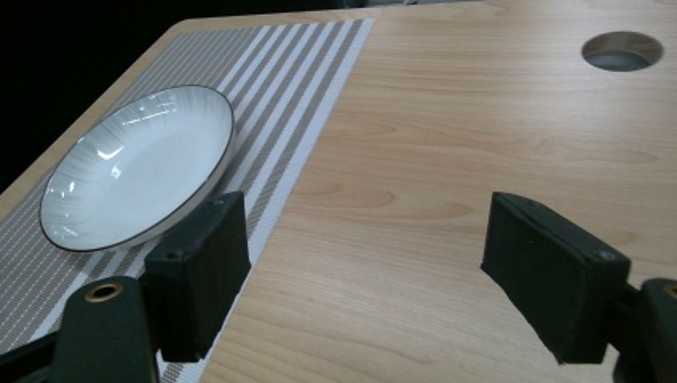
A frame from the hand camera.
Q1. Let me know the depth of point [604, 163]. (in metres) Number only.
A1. 0.21

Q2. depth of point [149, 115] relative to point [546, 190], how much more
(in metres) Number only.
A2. 0.14

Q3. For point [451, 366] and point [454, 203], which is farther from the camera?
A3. point [454, 203]

